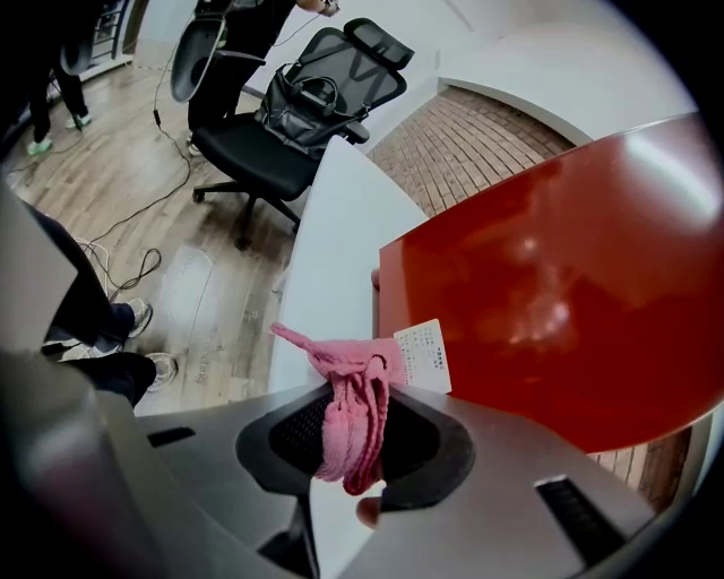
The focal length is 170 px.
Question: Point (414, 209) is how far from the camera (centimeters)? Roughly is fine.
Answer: 41 cm

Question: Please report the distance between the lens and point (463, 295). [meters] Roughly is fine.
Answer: 0.10 m

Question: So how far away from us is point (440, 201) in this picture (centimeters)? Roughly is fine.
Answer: 78 cm

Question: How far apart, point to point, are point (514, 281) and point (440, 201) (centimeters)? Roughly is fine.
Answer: 92 cm

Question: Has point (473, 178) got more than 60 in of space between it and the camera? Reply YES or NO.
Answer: NO

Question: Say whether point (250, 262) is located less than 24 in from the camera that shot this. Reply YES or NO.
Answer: NO

